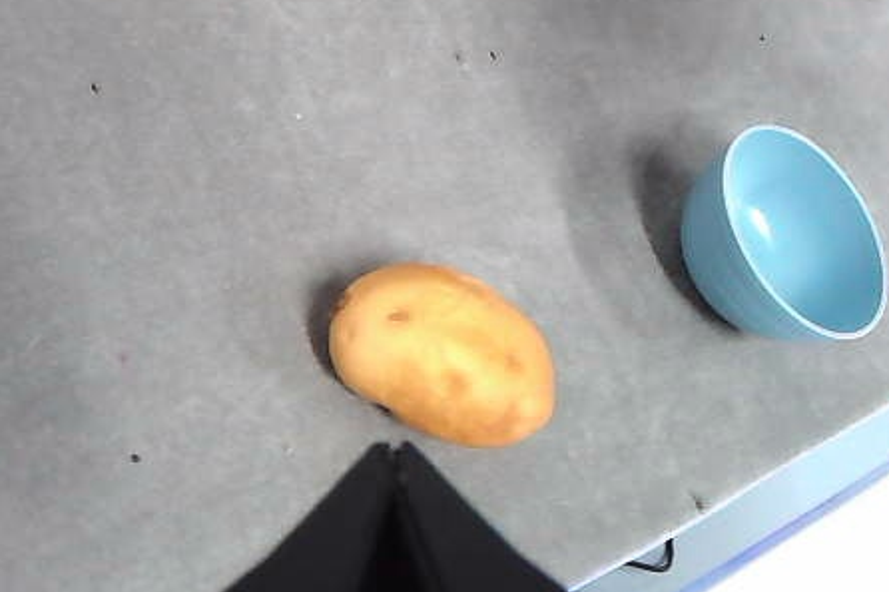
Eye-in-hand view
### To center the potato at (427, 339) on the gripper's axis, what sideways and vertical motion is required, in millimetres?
right: 13 mm, down: 66 mm

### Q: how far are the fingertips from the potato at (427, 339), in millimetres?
approx. 220 mm

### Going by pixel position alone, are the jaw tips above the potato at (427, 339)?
no

